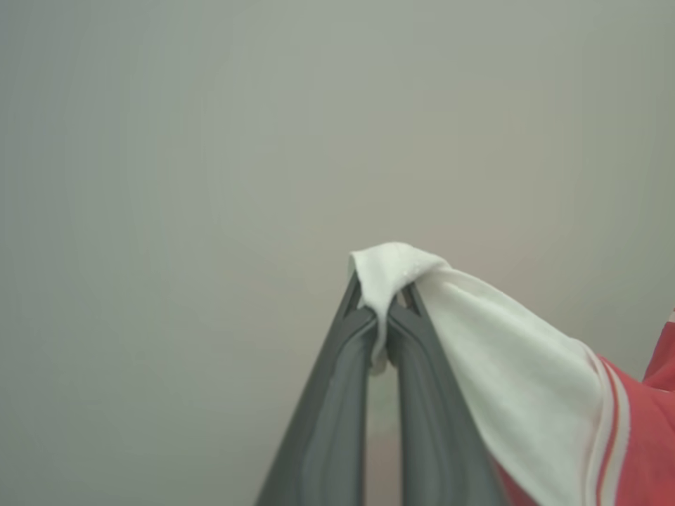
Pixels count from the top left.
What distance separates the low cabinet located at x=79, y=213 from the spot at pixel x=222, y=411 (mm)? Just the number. not in this picture
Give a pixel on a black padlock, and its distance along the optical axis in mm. no black padlock in view
Is the spot at pixel x=305, y=105 less than 500 mm away from where the picture was taken? yep
Give the pixel coordinates of the plain pale wall. x=163, y=175
